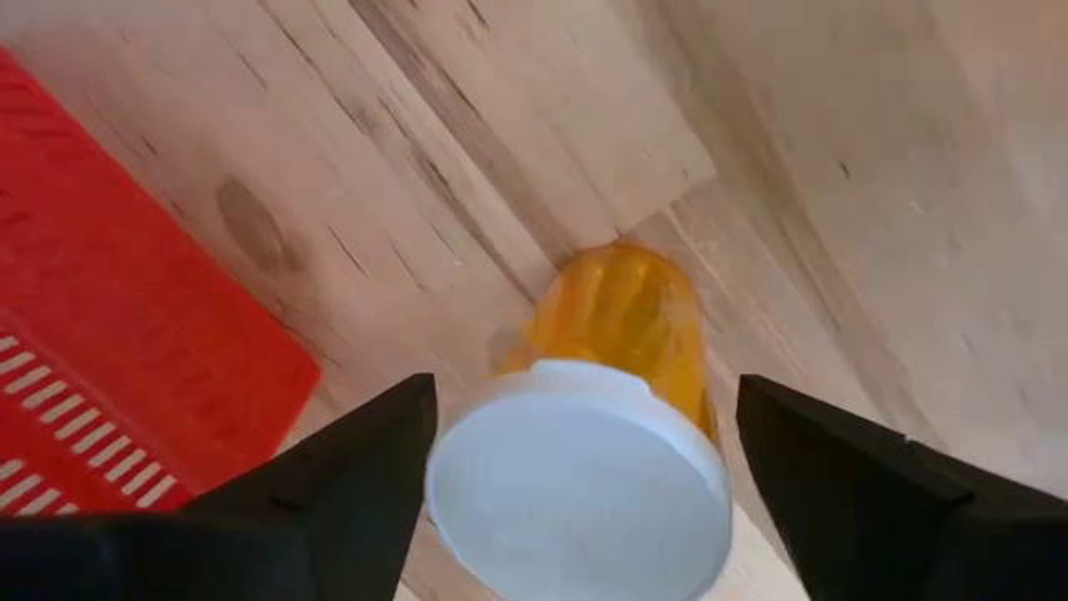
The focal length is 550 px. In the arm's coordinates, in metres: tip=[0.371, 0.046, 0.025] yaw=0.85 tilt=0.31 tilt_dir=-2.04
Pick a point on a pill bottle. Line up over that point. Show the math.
Pill bottle: pixel (599, 436)
Spot straight below the gripper: (595, 394)
Gap right in the image ≈ 0.007 m
Gap up in the image ≈ 0.017 m (measured parallel to the ground, though from here the point appears below the landing spot)
Image right, in the arm's axes = (cos(yaw), sin(yaw)) = (cos(0.85), sin(0.85)) = (0.660, 0.751)
Image up, in the arm's axes = (-sin(yaw), cos(yaw)) = (-0.751, 0.660)
Move = gap right × image right + gap up × image up = 0.007 × (0.660, 0.751) + 0.017 × (-0.751, 0.660) = (-0.008, 0.016) m
Target = tip + move = (0.371, 0.046) + (-0.008, 0.016) = (0.363, 0.062) m
Length of the move = √((-0.008)² + 0.016²) = 0.018 m
Lined up already (within 0.02 m)? 0.018 < 0.02, so yes
